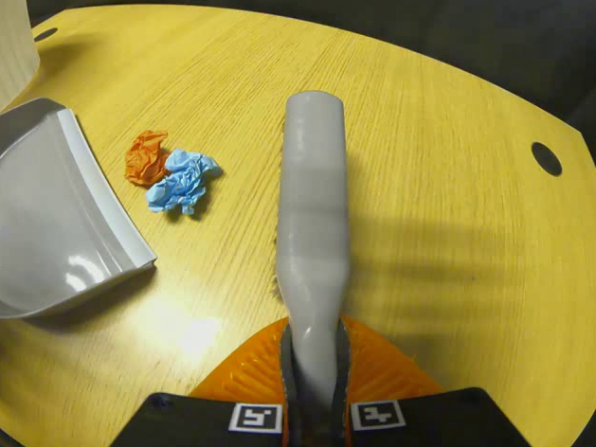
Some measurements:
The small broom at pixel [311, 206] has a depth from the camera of 5 inches.
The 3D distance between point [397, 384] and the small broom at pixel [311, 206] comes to 3 inches.
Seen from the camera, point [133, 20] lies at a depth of 13 inches.
